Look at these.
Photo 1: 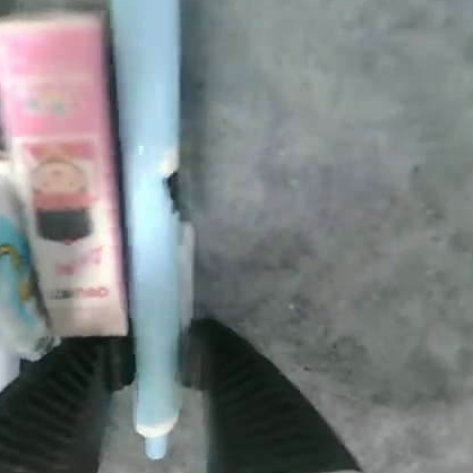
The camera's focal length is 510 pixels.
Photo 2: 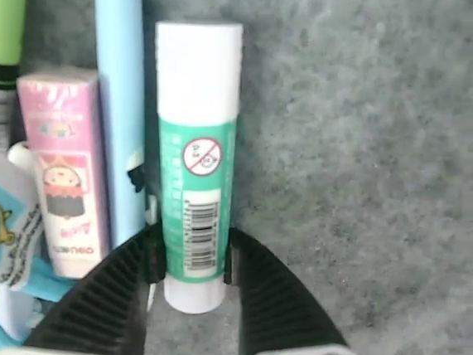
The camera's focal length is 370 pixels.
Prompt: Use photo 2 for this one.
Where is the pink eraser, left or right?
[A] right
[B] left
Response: [B]

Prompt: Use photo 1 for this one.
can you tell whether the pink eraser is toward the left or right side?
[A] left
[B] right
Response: [A]

